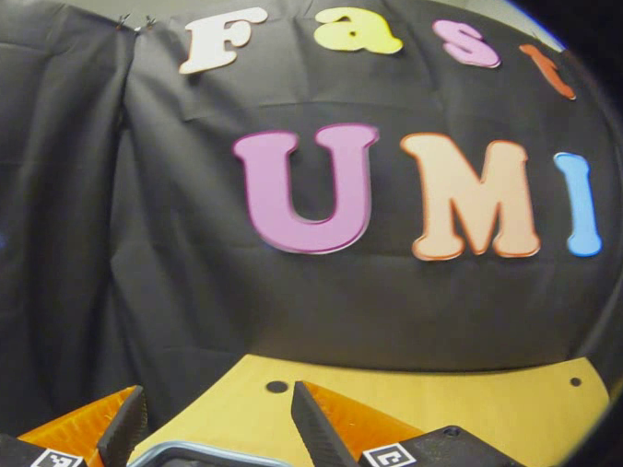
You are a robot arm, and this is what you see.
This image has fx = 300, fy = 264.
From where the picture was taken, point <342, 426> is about 94 mm away.
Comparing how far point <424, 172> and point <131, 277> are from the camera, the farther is point <131, 277>.
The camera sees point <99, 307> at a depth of 607 mm.
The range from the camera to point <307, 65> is 597 mm.
